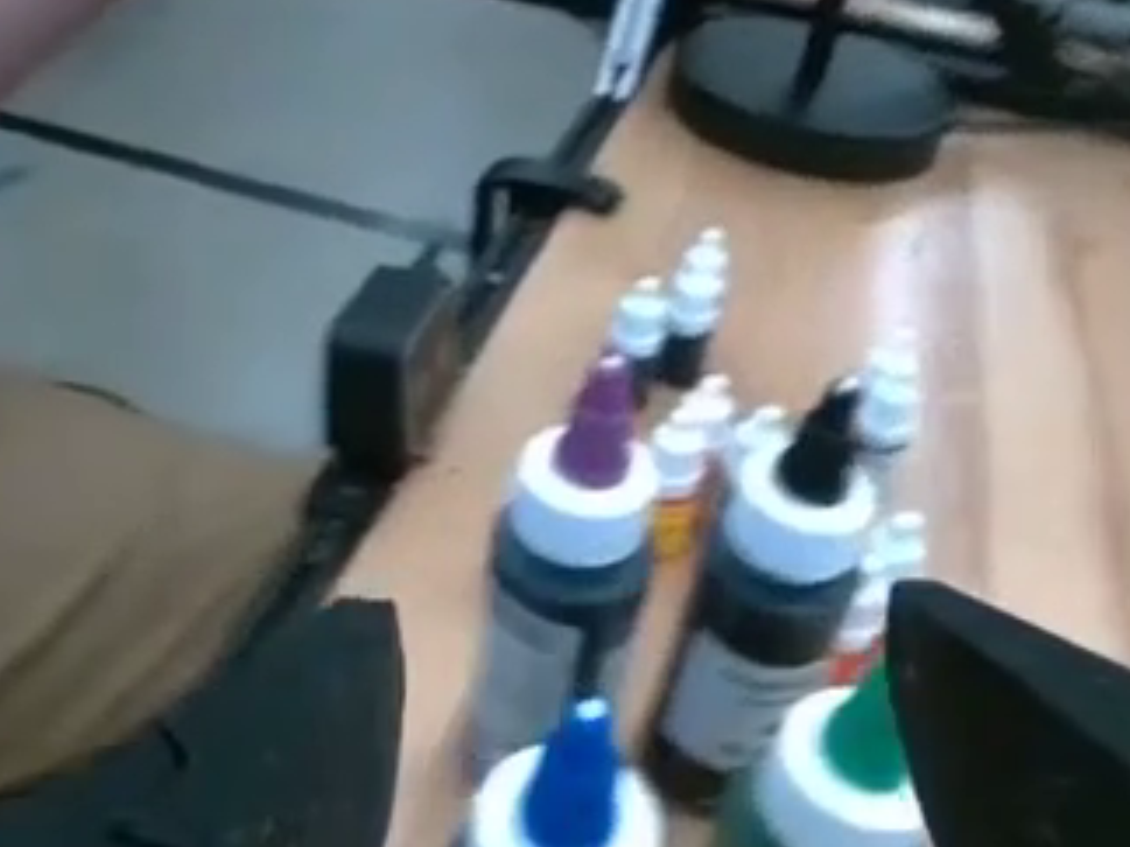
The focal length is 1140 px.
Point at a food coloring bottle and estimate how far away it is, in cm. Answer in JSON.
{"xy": [571, 558], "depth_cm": 22.2}
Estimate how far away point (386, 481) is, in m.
0.35
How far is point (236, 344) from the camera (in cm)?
178.8
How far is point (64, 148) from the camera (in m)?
2.21
